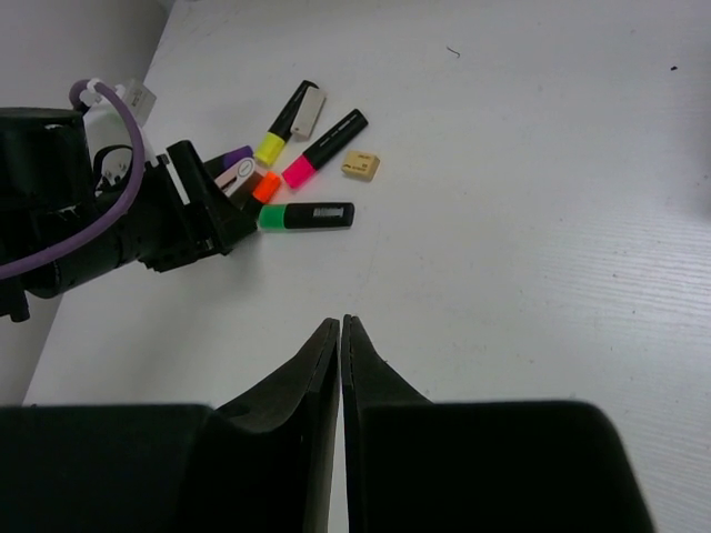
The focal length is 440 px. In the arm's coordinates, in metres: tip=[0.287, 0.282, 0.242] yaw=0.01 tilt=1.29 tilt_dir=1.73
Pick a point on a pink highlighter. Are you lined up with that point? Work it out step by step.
Pink highlighter: pixel (353, 122)
Going straight down, the gripper lands at: (486, 388)
Gap right in the image ≈ -0.095 m
Gap up in the image ≈ 0.264 m
Image right, in the arm's axes = (cos(yaw), sin(yaw)) = (cos(0.01), sin(0.01)) = (1.000, 0.010)
Image up, in the arm's axes = (-sin(yaw), cos(yaw)) = (-0.010, 1.000)
Move = gap right × image right + gap up × image up = -0.095 × (1.000, 0.010) + 0.264 × (-0.010, 1.000) = (-0.098, 0.263) m
Goal = tip + move = (0.287, 0.282) + (-0.098, 0.263) = (0.189, 0.545) m
Distance to move = √((-0.098)² + 0.263²) = 0.281 m
Lined up (within 0.02 m)? 0.281 ≥ 0.02, so no
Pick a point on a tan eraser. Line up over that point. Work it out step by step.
Tan eraser: pixel (359, 166)
Going straight down, the gripper lands at: (486, 388)
Gap right in the image ≈ -0.092 m
Gap up in the image ≈ 0.213 m
Image right, in the arm's axes = (cos(yaw), sin(yaw)) = (cos(0.01), sin(0.01)) = (1.000, 0.010)
Image up, in the arm's axes = (-sin(yaw), cos(yaw)) = (-0.010, 1.000)
Move = gap right × image right + gap up × image up = -0.092 × (1.000, 0.010) + 0.213 × (-0.010, 1.000) = (-0.094, 0.212) m
Goal = tip + move = (0.287, 0.282) + (-0.094, 0.212) = (0.193, 0.494) m
Distance to move = √((-0.094)² + 0.212²) = 0.232 m
Already lined up (within 0.02 m)? 0.232 ≥ 0.02, so no
